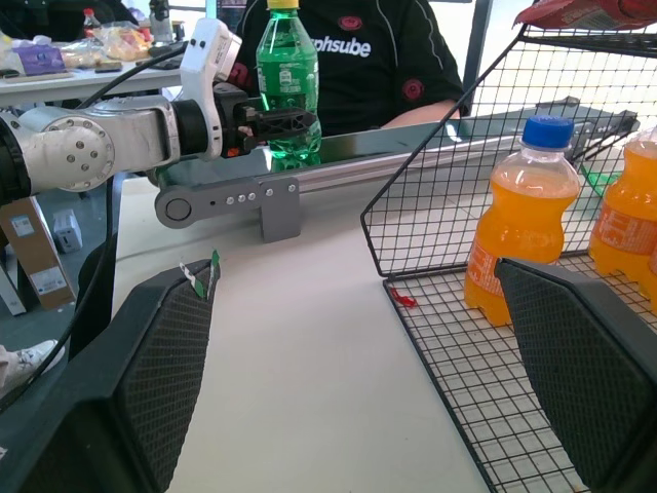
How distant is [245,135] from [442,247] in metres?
0.23

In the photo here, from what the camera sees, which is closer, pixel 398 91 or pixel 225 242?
pixel 225 242

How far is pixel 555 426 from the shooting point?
0.08 m

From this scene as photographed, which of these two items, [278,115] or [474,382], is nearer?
[474,382]

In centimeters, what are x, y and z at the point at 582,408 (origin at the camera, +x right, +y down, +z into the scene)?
(4.4, 2.8, 6.9)

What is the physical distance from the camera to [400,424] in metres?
0.25

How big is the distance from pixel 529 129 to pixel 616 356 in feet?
0.77

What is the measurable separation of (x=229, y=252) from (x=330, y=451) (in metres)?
0.24

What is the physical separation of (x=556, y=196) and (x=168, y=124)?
302mm

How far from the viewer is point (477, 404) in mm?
262

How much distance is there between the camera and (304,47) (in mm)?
400

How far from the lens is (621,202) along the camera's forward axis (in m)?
0.34

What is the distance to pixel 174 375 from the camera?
71mm

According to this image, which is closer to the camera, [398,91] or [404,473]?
[404,473]

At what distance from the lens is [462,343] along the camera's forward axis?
308 mm

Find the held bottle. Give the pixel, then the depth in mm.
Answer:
(286,82), 404 mm

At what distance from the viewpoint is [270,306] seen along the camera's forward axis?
34.6 centimetres

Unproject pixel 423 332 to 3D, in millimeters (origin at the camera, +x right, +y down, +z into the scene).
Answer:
(77, 67, 318)
